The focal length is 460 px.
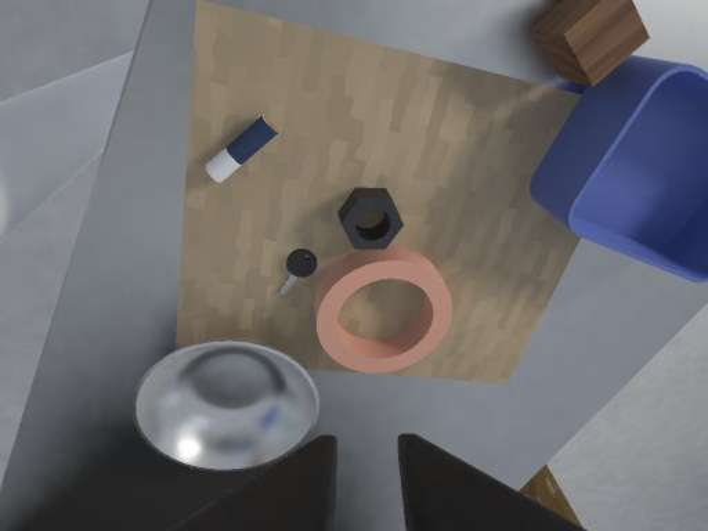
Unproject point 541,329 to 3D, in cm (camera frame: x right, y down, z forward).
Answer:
(16.9, 5.8, 42.0)

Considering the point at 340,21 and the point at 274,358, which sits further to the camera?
the point at 274,358

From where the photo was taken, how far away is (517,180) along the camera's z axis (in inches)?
13.43

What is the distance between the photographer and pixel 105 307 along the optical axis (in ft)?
1.132

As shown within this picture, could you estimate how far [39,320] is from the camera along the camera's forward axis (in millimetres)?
1201

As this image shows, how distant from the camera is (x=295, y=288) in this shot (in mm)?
360

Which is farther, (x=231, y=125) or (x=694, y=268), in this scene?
(x=694, y=268)

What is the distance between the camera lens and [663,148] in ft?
1.122

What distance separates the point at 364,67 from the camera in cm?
28.7

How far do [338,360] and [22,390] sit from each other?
1336mm

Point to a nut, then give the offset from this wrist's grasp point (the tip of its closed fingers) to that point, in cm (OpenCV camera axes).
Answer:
(378, 231), offset (1.5, -5.8, 24.7)

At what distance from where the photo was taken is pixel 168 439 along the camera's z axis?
1.255ft

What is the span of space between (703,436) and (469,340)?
2090 mm

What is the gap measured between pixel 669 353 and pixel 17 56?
202.7 centimetres

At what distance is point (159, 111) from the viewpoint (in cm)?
28.3

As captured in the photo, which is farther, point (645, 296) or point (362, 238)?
point (645, 296)

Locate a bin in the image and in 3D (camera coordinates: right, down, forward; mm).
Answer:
(640,172), at (216, -70, 349)

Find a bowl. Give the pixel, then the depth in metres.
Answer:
[226, 404], 0.404 metres

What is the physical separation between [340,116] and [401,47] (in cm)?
5.5

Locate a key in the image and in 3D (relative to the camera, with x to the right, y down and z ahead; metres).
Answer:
(299, 267), at (-0.041, 0.002, 0.347)

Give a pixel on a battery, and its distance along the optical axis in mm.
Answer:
[241,148], 287 mm

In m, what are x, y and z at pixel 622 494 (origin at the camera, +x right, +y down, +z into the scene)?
(1.179, 1.003, 2.035)

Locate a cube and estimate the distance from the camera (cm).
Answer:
[589, 38], 26.1 cm
